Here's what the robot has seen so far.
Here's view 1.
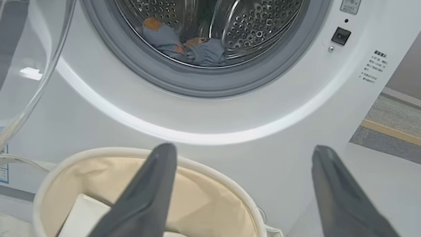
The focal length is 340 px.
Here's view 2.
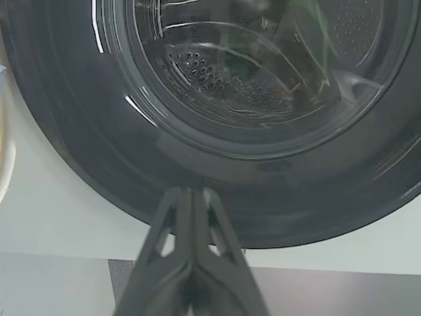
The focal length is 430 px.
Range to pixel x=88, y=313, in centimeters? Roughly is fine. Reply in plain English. 125 centimetres, roughly.
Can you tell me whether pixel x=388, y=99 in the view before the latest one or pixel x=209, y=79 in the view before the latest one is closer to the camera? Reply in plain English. The nearer one is pixel x=209, y=79 in the view before the latest one.
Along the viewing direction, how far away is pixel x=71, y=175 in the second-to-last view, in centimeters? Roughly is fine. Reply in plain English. It's about 53 centimetres away.
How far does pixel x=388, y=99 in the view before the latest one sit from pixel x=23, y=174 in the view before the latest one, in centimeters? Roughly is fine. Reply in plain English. It comes to 132 centimetres.
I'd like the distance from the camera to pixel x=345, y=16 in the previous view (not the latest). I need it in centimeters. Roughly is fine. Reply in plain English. It's 46 centimetres away.
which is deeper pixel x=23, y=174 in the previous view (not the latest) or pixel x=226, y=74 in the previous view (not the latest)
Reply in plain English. That would be pixel x=23, y=174 in the previous view (not the latest).
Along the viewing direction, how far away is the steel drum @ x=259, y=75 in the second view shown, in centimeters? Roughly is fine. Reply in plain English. That's 47 centimetres.
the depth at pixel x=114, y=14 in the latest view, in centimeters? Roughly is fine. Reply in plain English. It's about 44 centimetres away.
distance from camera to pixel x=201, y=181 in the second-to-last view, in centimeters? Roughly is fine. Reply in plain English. Looks like 59 centimetres.
